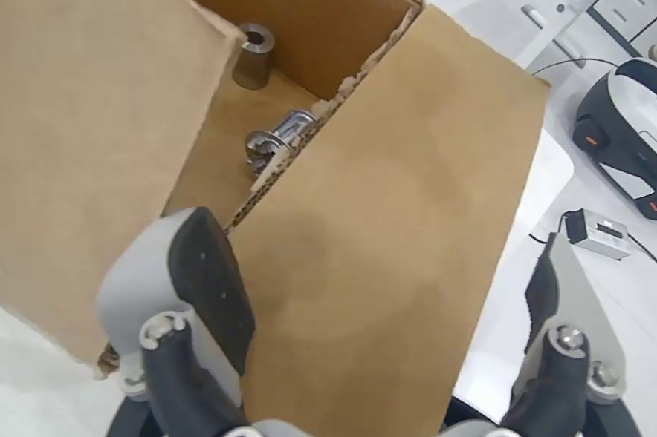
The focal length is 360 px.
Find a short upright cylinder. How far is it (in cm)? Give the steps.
Location: (256, 53)
Opposite edges: (247, 89), (260, 25)
Span in the image = √((260 − 247)² + (89 − 25)²) = 65 px
True span ≈ 6.2 cm
Distance from the camera = focal length × true span / span in the image = 360 × 6.2 / 65 = 34.3 cm
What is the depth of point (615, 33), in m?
2.34
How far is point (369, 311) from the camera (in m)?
0.17
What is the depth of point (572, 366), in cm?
7.8
